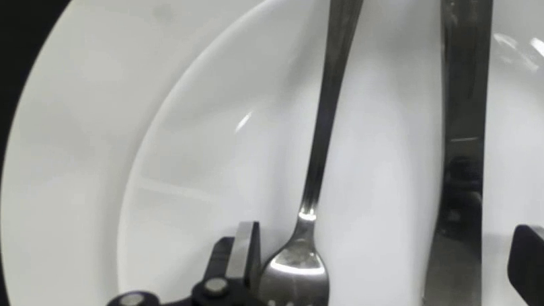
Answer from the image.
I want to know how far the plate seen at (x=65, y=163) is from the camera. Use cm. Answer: 14.5 cm.
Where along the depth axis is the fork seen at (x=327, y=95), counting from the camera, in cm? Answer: 15.1 cm.
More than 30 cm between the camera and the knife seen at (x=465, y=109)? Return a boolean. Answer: False
